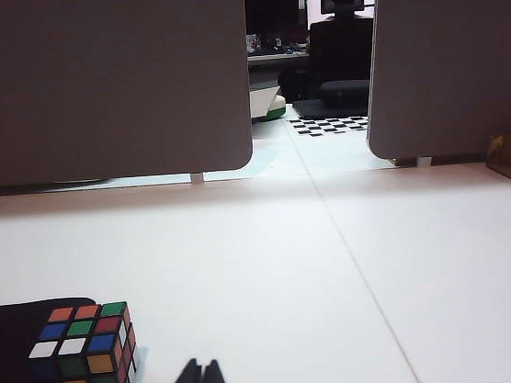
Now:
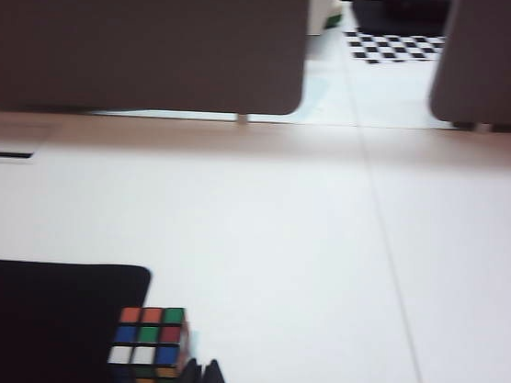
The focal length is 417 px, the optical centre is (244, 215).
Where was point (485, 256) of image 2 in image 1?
[451, 249]
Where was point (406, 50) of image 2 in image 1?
[346, 125]
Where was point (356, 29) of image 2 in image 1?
[299, 118]
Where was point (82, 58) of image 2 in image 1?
[35, 133]
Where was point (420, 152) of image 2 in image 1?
[370, 184]
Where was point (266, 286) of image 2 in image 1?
[226, 298]
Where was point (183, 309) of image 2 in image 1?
[126, 303]
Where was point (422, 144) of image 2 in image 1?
[370, 180]
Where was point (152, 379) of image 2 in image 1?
[84, 380]
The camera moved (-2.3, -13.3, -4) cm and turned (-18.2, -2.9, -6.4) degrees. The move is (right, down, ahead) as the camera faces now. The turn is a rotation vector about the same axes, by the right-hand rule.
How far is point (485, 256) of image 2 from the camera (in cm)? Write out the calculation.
Same point in image 1: (451, 249)
Lens distortion: small
Corrected for the turn = (451, 249) rotated by (18.2, 2.9, 6.4) degrees = (484, 140)
Shift in y = 140 − 256 = -116 px
Pixels from centre = 140 − 215 = -75 px
Depth = (focal length × move down − pixels from centre × move ahead) / shift = (417 × (-13.3) − (-75) × (-4)) / (-116) = (-5546.1 − 300) / (-116) = -5846.1 / (-116) = 50.4 cm
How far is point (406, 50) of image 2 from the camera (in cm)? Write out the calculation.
Same point in image 1: (346, 125)
Lens distortion: small
Corrected for the turn = (346, 125) rotated by (18.2, 2.9, 6.4) degrees = (403, -16)
Shift in y = -16 − 50 = -66 px
Pixels from centre = -16 − 215 = -231 px
Depth = (focal length × move down − pixels from centre × move ahead) / shift = (417 × (-13.3) − (-231) × (-4)) / (-66) = (-5546.1 − 924) / (-66) = -6470.1 / (-66) = 98.0 cm
